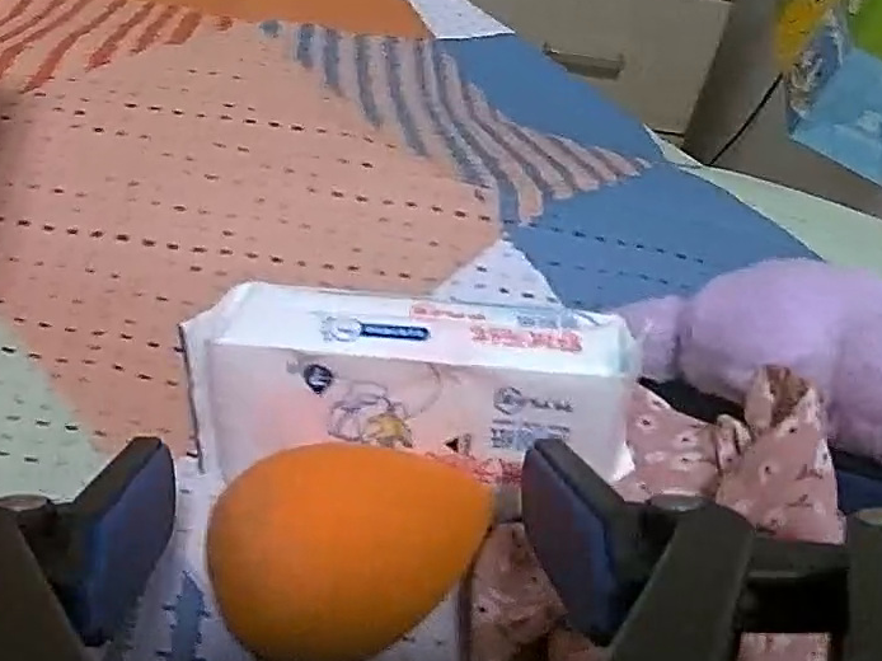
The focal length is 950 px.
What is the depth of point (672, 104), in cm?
111.6
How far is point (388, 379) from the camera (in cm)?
17.3
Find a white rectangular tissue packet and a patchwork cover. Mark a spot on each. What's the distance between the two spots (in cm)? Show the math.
White rectangular tissue packet: pixel (467, 384), depth ≈ 17.1 cm
Patchwork cover: pixel (198, 115), depth ≈ 26.2 cm
Offset in the image plane ≈ 8.7 cm
Depth offset = 26.2 - 17.1 = 9.1 cm
Distance = √(offset in the image plane² + depth offset²) = √(8.7² + 9.1²) = 12.6 cm
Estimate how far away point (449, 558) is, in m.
0.164
